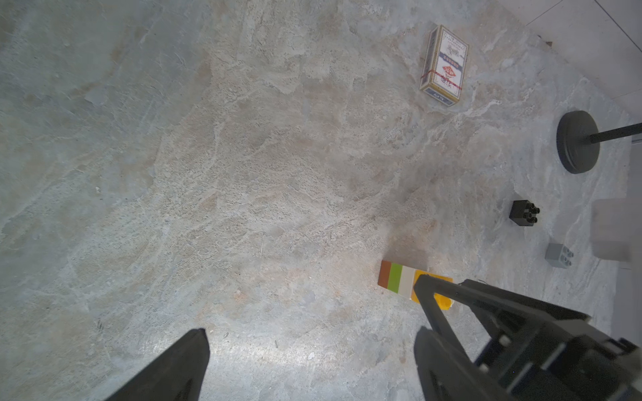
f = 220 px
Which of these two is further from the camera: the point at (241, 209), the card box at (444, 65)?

the card box at (444, 65)

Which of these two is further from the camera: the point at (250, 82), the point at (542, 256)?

the point at (542, 256)

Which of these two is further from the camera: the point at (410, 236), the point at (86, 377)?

the point at (410, 236)

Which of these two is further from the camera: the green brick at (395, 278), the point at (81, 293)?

the green brick at (395, 278)

